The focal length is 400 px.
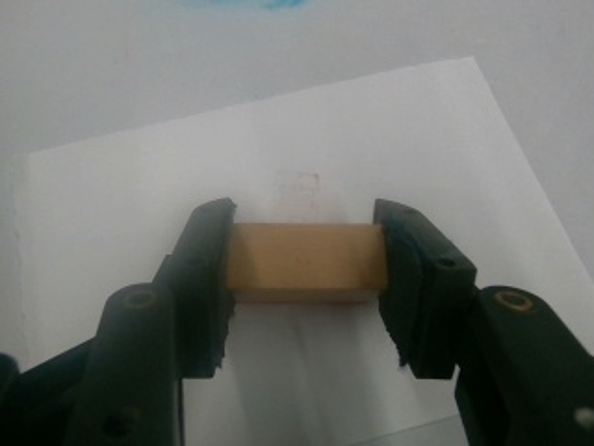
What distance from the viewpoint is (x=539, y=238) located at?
0.118 meters

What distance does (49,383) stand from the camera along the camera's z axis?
5.9 centimetres

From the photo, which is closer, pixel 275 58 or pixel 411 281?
pixel 411 281

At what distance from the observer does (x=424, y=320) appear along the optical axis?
74 mm

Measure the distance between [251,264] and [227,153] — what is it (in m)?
0.050

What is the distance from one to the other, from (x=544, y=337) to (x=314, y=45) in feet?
0.372

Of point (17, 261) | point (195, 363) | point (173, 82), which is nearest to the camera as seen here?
point (195, 363)

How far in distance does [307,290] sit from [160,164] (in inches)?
2.57

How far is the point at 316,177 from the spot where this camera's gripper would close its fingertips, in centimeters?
2.2

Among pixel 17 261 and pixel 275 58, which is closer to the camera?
pixel 17 261

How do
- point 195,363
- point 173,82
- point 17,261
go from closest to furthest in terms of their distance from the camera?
point 195,363, point 17,261, point 173,82

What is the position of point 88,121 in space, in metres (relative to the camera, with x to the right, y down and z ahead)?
(-0.067, -0.032, 0.124)

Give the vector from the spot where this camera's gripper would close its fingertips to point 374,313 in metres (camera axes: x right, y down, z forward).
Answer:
(0.019, 0.017, -0.006)

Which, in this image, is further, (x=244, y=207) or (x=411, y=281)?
(x=244, y=207)

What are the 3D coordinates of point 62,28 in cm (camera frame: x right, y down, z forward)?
(-8.3, -6.9, 13.7)

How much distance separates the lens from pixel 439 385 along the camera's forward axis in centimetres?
10.3

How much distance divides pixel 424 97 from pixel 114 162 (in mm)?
100

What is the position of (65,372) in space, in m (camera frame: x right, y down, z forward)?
(-0.037, 0.024, 0.062)

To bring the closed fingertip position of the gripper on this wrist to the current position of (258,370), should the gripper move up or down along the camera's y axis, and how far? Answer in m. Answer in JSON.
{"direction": "down", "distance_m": 0.031}

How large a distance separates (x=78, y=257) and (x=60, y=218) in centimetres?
1.4

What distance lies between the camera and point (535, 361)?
56 mm

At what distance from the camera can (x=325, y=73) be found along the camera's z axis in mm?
135

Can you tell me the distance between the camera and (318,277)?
8.4 cm

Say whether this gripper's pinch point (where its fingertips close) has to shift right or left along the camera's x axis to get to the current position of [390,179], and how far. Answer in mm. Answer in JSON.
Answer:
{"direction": "right", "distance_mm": 26}

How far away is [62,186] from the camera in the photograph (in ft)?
0.383

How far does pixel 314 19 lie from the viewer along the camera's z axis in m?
0.142

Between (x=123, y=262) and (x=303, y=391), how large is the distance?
0.060m
